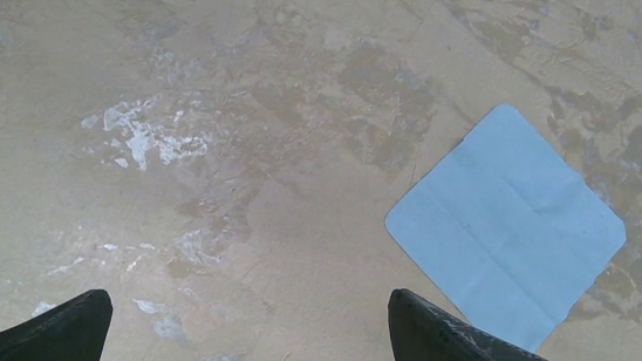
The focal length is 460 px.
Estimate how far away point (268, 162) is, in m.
0.297
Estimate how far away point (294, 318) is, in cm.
28.6
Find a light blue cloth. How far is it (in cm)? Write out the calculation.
Position in the image: (507, 230)
Edges: (441, 162), (575, 301)
Size in pixels = √((575 − 441)² + (301 − 162)²) = 193 px
Real size ≈ 13.5 cm
Distance from the camera = focal length × real size / size in pixels = 460 × 13.5 / 193 = 32.2 cm
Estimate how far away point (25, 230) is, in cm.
27.0
